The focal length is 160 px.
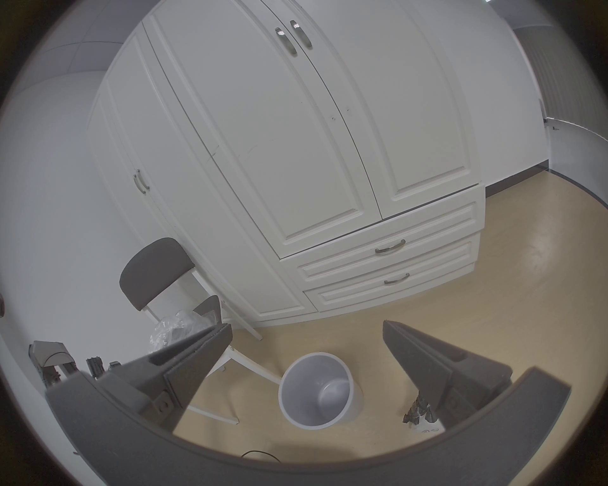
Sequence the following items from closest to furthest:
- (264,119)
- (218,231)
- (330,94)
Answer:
(330,94) < (264,119) < (218,231)

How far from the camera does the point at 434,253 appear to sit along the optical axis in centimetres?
52.9

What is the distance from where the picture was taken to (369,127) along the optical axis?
364 mm

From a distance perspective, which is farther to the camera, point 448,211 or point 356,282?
point 356,282

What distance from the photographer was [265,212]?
540 mm

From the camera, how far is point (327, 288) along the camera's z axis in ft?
2.27

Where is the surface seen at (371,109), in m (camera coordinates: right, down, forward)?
(0.178, -0.352, 0.336)

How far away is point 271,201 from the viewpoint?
515mm

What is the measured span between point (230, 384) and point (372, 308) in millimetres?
893

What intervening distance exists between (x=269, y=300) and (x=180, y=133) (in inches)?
31.78

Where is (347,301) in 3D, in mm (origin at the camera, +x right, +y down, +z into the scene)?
(204, 267, 726)

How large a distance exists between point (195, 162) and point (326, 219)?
0.49 metres

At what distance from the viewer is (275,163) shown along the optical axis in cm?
44.9

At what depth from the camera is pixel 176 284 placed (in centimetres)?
87.3

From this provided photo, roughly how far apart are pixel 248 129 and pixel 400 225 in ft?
1.81

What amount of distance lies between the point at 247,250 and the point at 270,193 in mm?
262

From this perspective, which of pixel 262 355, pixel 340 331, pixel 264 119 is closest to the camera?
pixel 264 119

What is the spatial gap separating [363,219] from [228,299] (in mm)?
812

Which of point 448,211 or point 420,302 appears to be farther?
point 420,302

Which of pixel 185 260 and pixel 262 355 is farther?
pixel 262 355

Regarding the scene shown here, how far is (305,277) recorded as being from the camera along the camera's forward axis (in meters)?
0.66

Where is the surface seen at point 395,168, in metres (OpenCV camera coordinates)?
(0.265, -0.215, 0.411)

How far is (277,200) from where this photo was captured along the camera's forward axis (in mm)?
511
